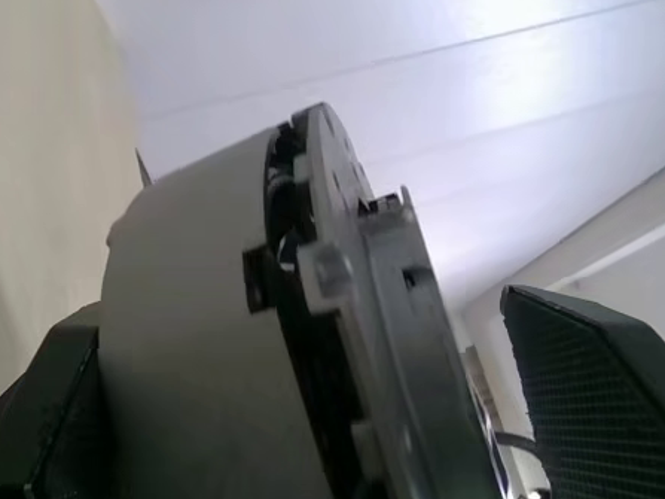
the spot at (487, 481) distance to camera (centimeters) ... 8.0
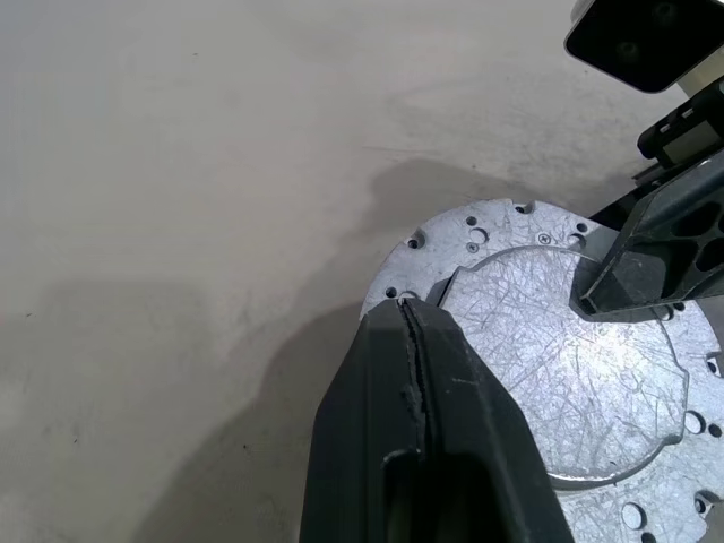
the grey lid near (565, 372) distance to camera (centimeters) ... 10.1
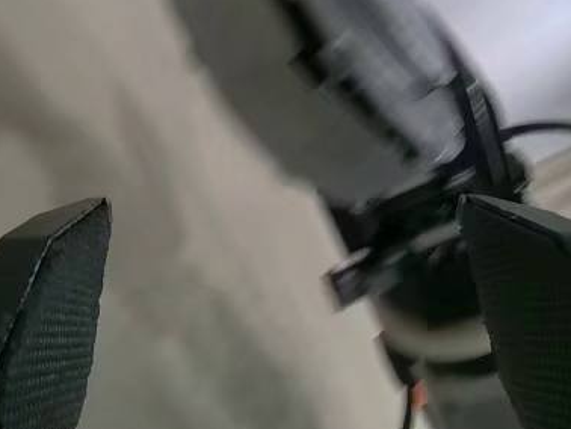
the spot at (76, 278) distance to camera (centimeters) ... 8.4
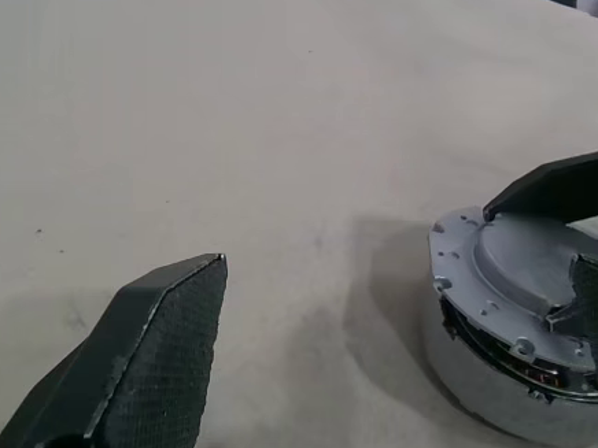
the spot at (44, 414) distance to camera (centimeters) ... 6.1
